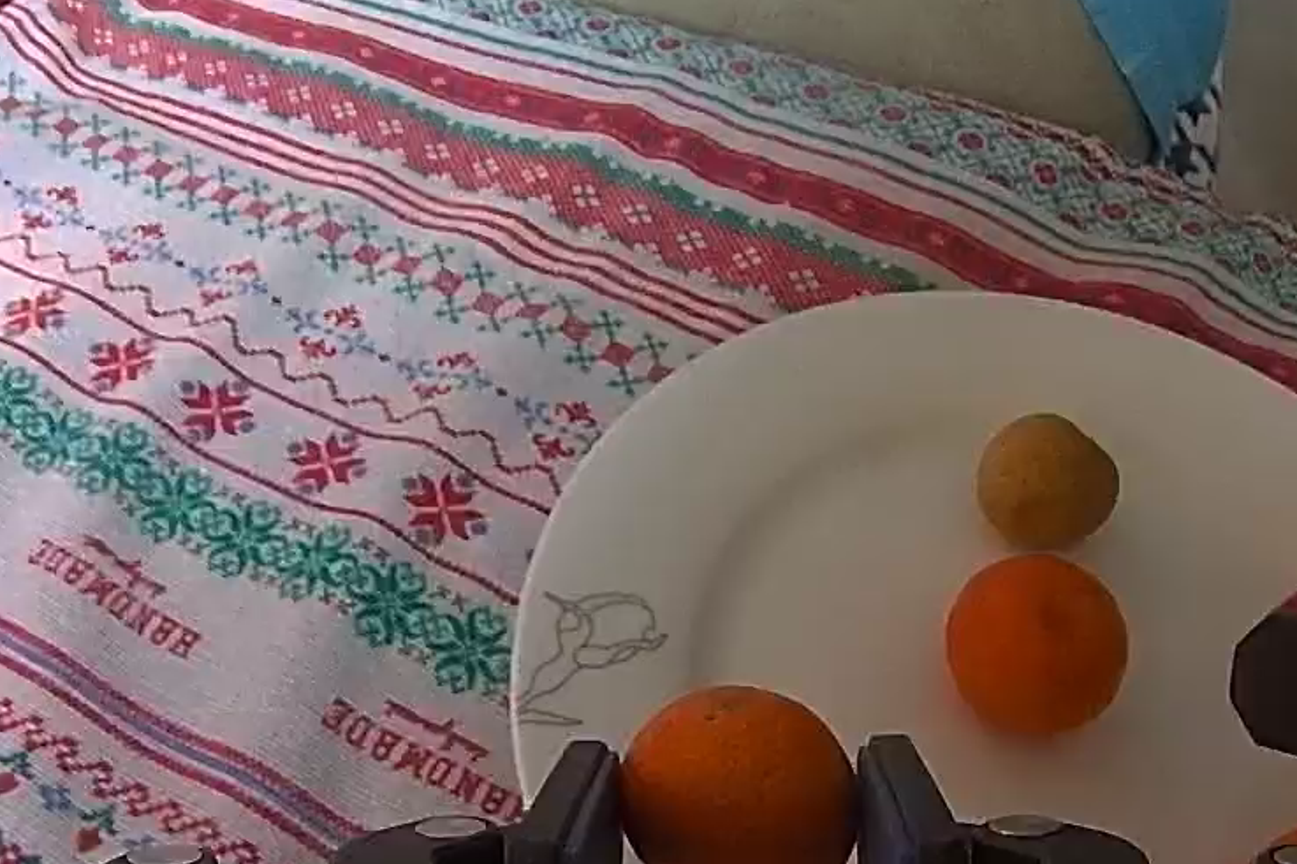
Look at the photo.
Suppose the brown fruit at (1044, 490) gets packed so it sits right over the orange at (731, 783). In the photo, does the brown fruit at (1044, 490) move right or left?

left

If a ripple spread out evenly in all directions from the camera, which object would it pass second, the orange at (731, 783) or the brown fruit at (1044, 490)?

the brown fruit

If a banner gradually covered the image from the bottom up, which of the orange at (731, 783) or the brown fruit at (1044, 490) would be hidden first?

the orange

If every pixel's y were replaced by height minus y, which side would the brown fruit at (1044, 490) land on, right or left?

right

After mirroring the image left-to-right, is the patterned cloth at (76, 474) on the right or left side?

right

